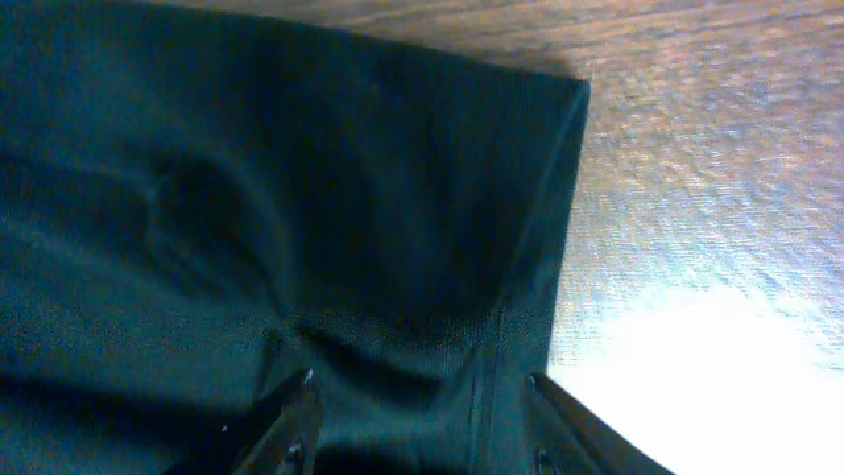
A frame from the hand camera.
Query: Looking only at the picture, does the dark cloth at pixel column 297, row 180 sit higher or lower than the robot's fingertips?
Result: higher
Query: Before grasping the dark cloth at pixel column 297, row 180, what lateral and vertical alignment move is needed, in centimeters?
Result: left: 3.8 cm; up: 3.2 cm
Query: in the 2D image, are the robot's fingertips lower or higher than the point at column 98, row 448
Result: higher
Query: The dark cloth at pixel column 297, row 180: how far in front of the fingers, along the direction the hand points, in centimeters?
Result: 5.6 cm
